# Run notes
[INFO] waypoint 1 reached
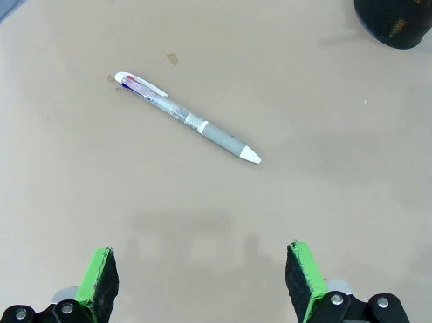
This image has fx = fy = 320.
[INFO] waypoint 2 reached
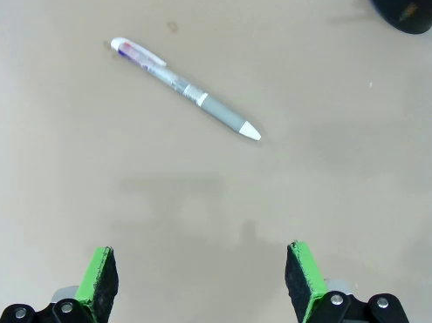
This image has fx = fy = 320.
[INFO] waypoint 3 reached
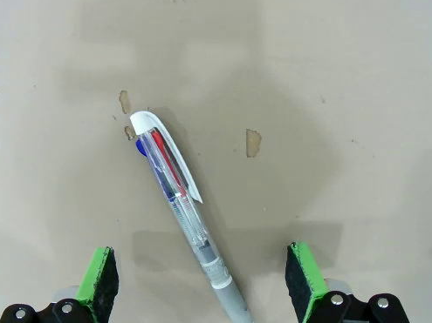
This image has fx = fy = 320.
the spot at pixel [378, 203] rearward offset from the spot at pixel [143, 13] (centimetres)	2.5
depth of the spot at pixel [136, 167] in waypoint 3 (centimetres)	13.9
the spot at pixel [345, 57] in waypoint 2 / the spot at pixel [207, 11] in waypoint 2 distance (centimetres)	11.8
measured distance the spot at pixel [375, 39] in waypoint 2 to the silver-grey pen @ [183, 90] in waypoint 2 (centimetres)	17.1
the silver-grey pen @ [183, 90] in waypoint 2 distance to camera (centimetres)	23.3
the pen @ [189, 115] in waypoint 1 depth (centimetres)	24.7
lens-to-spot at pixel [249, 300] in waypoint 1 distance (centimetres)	23.4
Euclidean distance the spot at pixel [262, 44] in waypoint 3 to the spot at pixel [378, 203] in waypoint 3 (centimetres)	9.4
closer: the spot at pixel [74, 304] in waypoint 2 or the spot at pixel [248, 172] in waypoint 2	spot at pixel [74, 304] in waypoint 2
